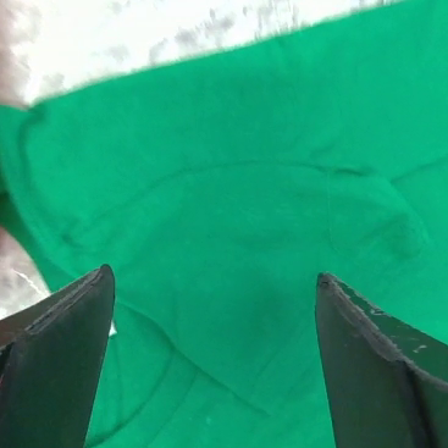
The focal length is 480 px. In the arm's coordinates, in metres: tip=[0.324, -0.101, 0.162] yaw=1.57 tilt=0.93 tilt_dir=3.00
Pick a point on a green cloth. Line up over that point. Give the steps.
Green cloth: at (422, 148)
Spot straight below the gripper: (179, 262)
Offset right in the picture: about 0.161 m
Offset up in the picture: about 0.076 m
Picture right, in the arm's axes = (cos(yaw), sin(yaw)) = (cos(1.57), sin(1.57)) = (0.001, 1.000)
Picture up, in the arm's axes = (-sin(yaw), cos(yaw)) = (-1.000, 0.001)
Move = offset right * picture right + offset up * picture up = 0.161 * (0.001, 1.000) + 0.076 * (-1.000, 0.001) = (-0.076, 0.161) m
New position = tip + move = (0.324, -0.101) + (-0.076, 0.161) = (0.248, 0.060) m
Length of the move = sqrt((-0.076)^2 + 0.161^2) = 0.178 m
Lined up before the move (within 0.02 m)? 0.178 >= 0.02, so no
